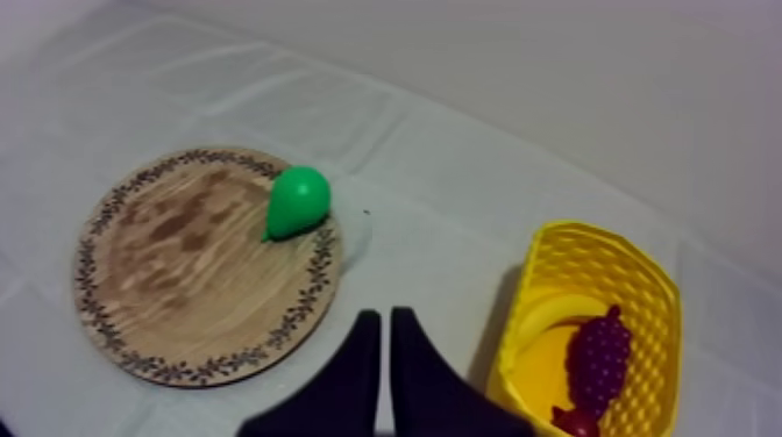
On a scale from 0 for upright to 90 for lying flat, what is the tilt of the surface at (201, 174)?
78°.
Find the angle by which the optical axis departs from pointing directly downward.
39°.
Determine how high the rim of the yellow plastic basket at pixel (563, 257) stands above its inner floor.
10.3 cm.
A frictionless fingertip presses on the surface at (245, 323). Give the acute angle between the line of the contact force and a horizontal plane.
79°.
